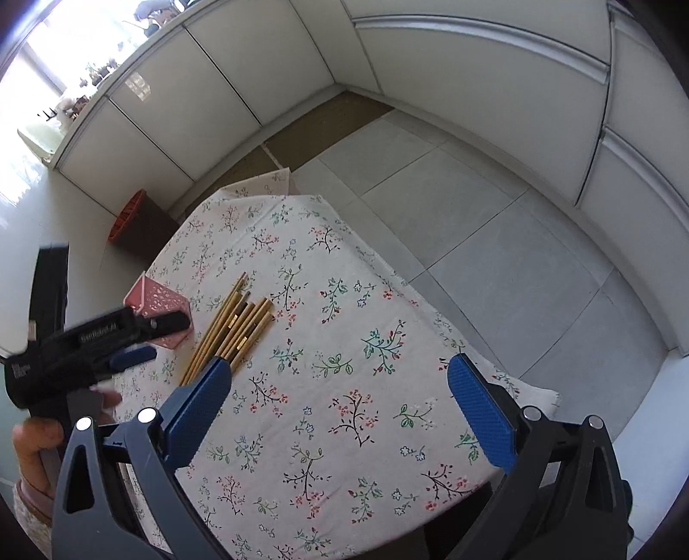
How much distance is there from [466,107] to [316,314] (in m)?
0.610

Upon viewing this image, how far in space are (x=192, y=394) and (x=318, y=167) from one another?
887 mm

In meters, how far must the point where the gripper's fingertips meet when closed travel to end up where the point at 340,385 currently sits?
0.138

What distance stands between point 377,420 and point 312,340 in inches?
4.37

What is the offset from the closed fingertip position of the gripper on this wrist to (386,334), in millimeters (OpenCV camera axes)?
(45, 13, 126)

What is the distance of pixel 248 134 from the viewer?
1.015 meters

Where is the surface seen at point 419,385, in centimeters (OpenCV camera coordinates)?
(7.3, 9.2, 22.2)

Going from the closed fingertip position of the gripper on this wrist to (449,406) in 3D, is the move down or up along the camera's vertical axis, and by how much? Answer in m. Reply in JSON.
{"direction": "down", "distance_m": 0.071}

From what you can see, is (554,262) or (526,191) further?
(526,191)

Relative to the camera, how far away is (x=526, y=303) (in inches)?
17.06

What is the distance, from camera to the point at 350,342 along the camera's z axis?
10.53 inches

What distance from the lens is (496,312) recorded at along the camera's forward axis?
45.5 cm

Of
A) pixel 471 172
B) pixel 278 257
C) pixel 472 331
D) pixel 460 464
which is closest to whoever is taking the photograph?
pixel 460 464

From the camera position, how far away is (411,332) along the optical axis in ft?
0.805

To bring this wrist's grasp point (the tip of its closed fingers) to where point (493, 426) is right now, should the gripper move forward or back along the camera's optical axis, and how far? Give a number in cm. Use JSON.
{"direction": "back", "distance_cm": 6.4}

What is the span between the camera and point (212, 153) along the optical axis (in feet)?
3.253

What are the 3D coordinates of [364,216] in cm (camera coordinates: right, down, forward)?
(6.4, -17.7, 67.7)

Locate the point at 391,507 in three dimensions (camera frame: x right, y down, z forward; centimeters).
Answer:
(4.8, 20.7, 17.9)

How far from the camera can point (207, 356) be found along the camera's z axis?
332mm

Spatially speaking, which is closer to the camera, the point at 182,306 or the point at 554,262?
the point at 182,306

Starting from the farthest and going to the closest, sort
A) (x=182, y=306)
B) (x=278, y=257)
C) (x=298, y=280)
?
(x=182, y=306) > (x=278, y=257) > (x=298, y=280)

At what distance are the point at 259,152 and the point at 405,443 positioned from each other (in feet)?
3.988

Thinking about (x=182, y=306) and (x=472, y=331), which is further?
(x=472, y=331)

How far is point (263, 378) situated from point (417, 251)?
43.1 centimetres

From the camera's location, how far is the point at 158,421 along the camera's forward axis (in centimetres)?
6.1

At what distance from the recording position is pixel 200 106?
0.797 m

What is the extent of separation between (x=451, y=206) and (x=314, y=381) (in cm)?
52.9
